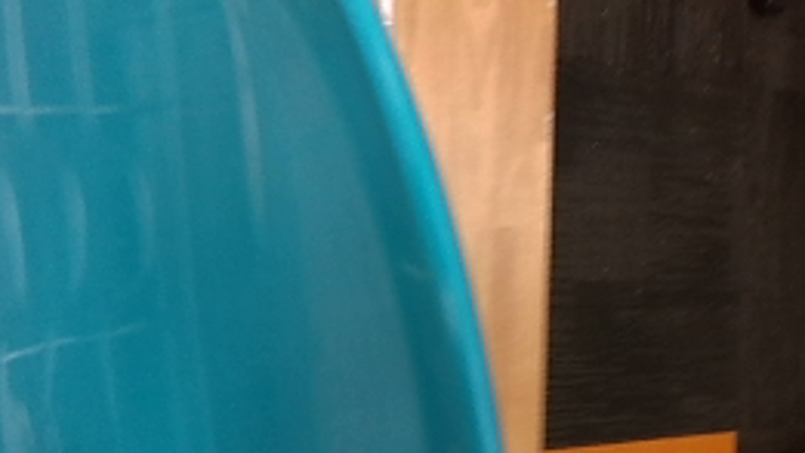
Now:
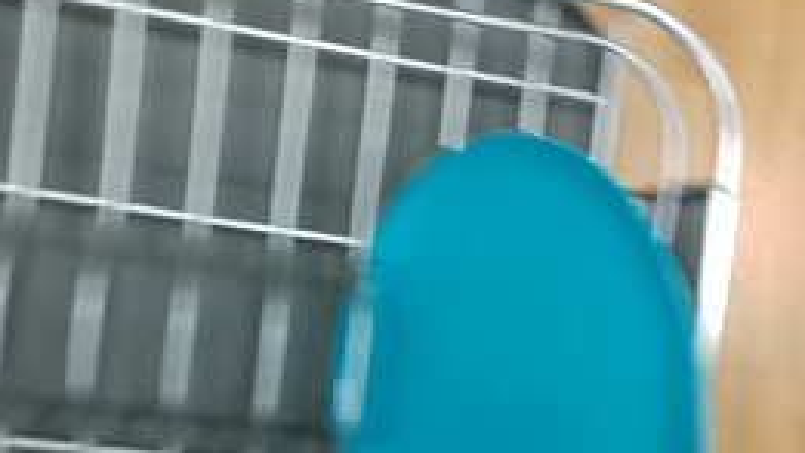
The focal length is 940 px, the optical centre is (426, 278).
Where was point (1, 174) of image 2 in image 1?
out of view
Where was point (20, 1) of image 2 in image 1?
out of view
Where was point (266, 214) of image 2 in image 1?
out of view
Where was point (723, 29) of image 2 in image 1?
out of view
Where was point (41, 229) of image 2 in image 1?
out of view
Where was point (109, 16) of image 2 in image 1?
out of view
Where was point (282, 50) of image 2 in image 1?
out of view
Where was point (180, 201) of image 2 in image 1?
out of view
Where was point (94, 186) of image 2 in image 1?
out of view
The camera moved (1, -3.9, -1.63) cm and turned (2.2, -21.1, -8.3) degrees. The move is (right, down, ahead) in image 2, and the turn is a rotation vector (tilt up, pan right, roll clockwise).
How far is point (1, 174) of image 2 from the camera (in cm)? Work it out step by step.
Match in image 1: out of view, so can't triangulate
Depth ≈ 35.8 cm
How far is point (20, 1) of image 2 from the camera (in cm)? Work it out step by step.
Match in image 1: out of view, so can't triangulate
Depth ≈ 35.7 cm
